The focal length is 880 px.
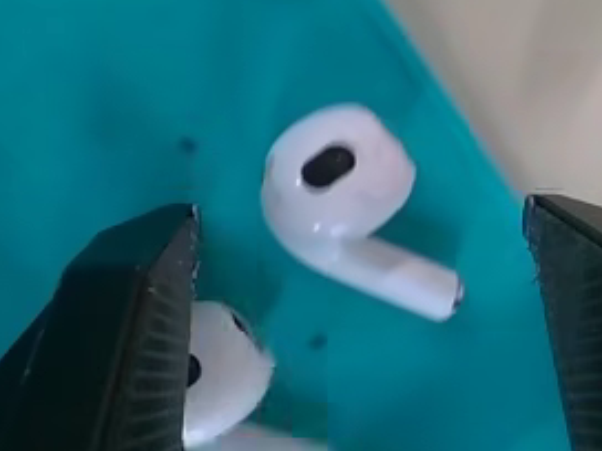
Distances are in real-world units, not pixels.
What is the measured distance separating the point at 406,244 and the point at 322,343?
0.76 inches

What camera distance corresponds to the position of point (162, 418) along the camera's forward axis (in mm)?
76

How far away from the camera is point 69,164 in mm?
116

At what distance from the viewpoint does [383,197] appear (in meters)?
0.112

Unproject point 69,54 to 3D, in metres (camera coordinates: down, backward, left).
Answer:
(-0.022, -0.113, 0.030)

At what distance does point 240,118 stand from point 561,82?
54 millimetres

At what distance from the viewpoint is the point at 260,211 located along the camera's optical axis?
124 mm

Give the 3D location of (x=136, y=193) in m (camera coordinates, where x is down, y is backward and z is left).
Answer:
(-0.004, -0.119, 0.022)

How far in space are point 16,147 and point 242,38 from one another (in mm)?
33

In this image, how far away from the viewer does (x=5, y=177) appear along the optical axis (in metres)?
0.114

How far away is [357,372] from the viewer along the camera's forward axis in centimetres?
13.2

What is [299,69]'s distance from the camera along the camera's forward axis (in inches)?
4.76

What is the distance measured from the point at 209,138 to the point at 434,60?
0.037 metres

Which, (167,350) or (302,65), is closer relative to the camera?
(167,350)

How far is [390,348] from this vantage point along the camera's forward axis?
13.3cm

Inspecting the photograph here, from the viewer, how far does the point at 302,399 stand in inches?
5.18

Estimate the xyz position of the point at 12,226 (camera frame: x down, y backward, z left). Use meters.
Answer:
(0.000, -0.115, 0.038)

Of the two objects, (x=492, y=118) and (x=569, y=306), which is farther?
(x=492, y=118)

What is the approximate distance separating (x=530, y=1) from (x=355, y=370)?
63 millimetres
